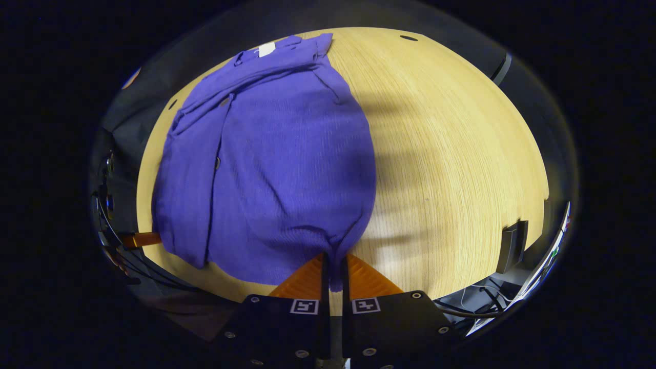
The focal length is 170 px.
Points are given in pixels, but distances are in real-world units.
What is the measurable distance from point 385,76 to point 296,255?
0.932 ft

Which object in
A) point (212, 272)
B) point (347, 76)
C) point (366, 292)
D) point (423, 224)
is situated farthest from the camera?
point (347, 76)

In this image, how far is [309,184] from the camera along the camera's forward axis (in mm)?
147

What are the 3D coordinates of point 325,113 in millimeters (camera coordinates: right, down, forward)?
(-4, -96, 164)

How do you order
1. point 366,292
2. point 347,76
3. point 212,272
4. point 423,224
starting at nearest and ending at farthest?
point 366,292 → point 423,224 → point 212,272 → point 347,76

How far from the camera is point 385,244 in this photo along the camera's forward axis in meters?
0.140

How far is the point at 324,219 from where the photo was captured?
0.142 m

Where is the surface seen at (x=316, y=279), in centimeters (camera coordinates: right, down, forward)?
(-0.9, 6.8, 9.6)

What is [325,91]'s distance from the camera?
17.2cm

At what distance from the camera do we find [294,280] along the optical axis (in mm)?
94

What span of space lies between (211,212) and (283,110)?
162mm

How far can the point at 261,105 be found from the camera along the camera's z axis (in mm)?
180

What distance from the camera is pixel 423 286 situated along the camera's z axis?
0.407ft

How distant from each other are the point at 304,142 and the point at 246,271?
6.70 inches

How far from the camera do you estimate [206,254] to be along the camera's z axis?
15.6 cm

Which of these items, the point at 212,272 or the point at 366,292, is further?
the point at 212,272

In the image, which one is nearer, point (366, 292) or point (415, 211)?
point (366, 292)

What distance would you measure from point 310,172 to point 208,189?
13.3cm

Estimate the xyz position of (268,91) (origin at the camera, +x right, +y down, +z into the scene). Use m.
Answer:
(-0.088, -0.161, 0.186)

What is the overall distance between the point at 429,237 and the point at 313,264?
0.372 feet

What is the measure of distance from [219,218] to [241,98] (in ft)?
0.663

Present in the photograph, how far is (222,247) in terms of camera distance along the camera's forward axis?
151 mm
